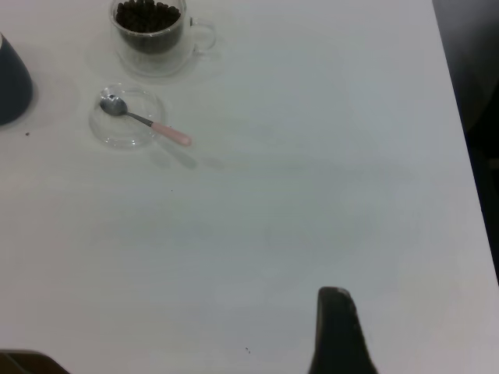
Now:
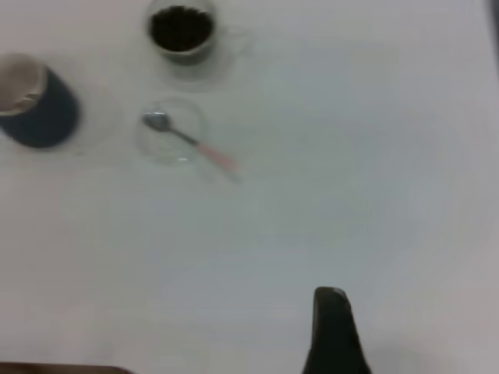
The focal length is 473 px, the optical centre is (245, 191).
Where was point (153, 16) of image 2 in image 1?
[120, 4]
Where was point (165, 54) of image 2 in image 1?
[128, 37]
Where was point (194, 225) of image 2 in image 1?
[145, 207]
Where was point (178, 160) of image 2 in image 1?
[133, 144]
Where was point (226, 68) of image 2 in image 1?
[189, 64]
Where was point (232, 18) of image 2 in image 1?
[198, 23]
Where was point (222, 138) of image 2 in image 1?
[181, 126]
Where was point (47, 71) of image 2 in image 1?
[4, 37]
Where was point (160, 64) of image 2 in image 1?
[122, 57]
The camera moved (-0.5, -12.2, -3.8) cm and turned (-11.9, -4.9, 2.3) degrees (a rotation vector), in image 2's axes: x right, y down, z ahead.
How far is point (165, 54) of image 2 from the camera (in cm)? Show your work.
Match in image 1: (128, 37)
Lens distortion: small
With the camera's turn undone = (128, 37) rotated by (11.9, 4.9, -2.3) degrees = (153, -72)
Disparity in y = -72 − 54 = -126 px
Pixels from centre = -72 − 191 = -263 px
Depth = (focal length × move down − pixels from centre × move ahead) / disparity = (473 × (-12.2) − (-263) × (-3.8)) / (-126) = (-5770.6 − 999.4) / (-126) = -6770 / (-126) = 53.7 cm
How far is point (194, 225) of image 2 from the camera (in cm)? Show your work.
Match in image 1: (145, 207)
Lens distortion: small
With the camera's turn undone = (145, 207) rotated by (11.9, 4.9, -2.3) degrees = (184, 112)
Disparity in y = 112 − 225 = -113 px
Pixels from centre = 112 − 191 = -79 px
Depth = (focal length × move down − pixels from centre × move ahead) / disparity = (473 × (-12.2) − (-79) × (-3.8)) / (-113) = (-5770.6 − 300.2) / (-113) = -6070.8 / (-113) = 53.7 cm
